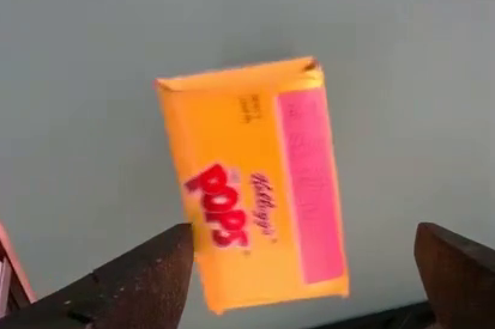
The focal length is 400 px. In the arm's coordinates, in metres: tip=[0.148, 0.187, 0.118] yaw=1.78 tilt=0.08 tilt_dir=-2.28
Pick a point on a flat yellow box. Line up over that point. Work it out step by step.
Flat yellow box: pixel (260, 181)
Spot straight below the gripper: (318, 244)
Error right in the image ≈ -0.015 m
Error up in the image ≈ 0.019 m
Image right, in the arm's axes = (cos(yaw), sin(yaw)) = (cos(1.78), sin(1.78)) = (-0.208, 0.978)
Image up, in the arm's axes = (-sin(yaw), cos(yaw)) = (-0.978, -0.208)
Move = error right * image right + error up * image up = -0.015 * (-0.208, 0.978) + 0.019 * (-0.978, -0.208) = (-0.015, -0.019) m
Goal = tip + move = (0.148, 0.187) + (-0.015, -0.019) = (0.133, 0.168) m
Length of the move = sqrt((-0.015)^2 + (-0.019)^2) = 0.024 m
Lined up before the move (within 0.02 m)? 0.024 >= 0.02, so no
